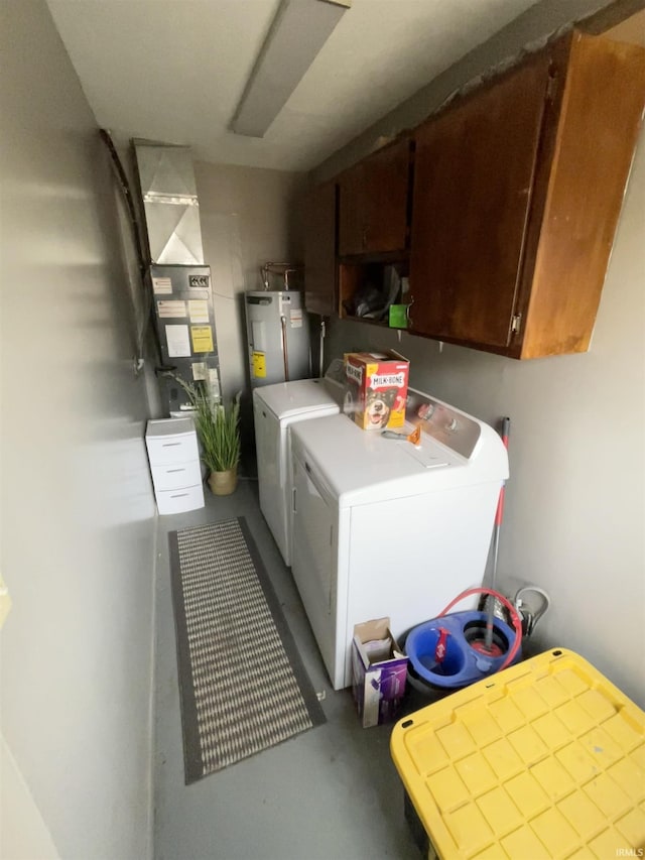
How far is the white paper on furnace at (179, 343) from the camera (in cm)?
289.1
